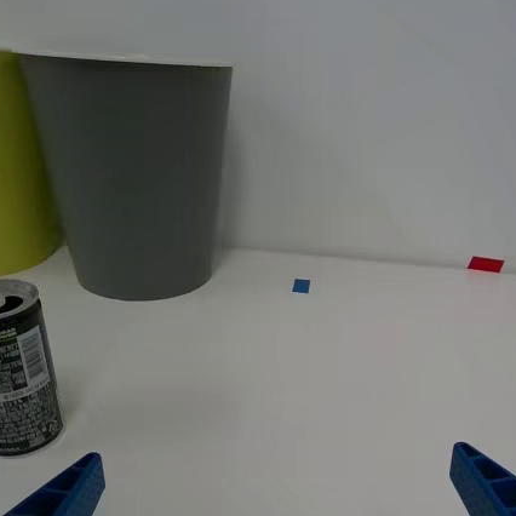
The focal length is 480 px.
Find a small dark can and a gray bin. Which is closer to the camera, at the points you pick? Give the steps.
Small dark can: at (24, 405), depth ≈ 29.0 cm
Gray bin: at (135, 173), depth ≈ 43.6 cm
Compare the depths: 29.0 < 43.6
Closer to the camera: small dark can
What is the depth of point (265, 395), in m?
0.381
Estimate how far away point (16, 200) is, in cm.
51.8
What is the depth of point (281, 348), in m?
0.446
